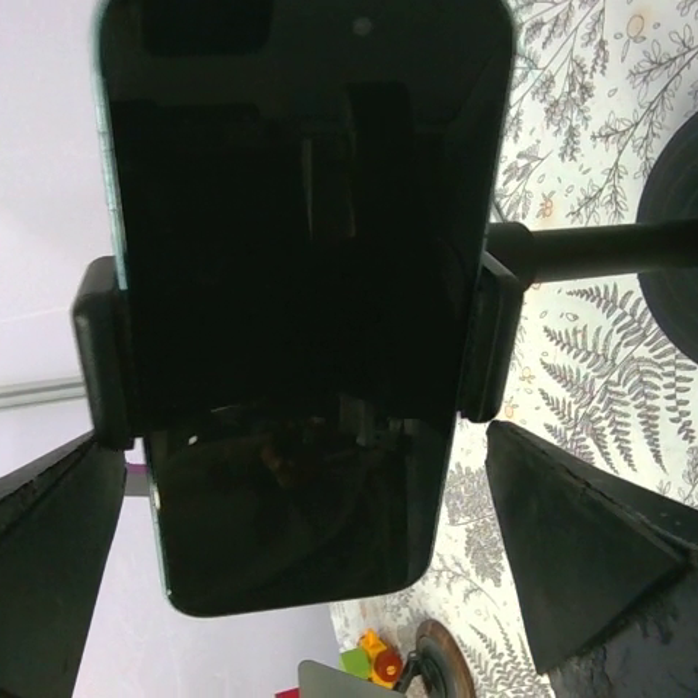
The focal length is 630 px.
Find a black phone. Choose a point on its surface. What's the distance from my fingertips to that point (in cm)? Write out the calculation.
Where the fingertips would meet: pixel (306, 433), depth: about 14.9 cm
Black phone: pixel (306, 112), depth: about 10.0 cm
Ahead = object depth - fingertip depth = 10.0 - 14.9 = -4.9 cm
Right of the fingertips: about 0.0 cm
Down from the fingertips: about -5.7 cm
Straight-line distance = sqrt(ahead^2 + right^2 + down^2) = sqrt((-4.9)^2 + 0.0^2 + (-5.7)^2) = 7.5 cm
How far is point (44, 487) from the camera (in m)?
0.103
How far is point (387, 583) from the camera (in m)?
0.159
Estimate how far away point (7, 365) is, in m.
0.925
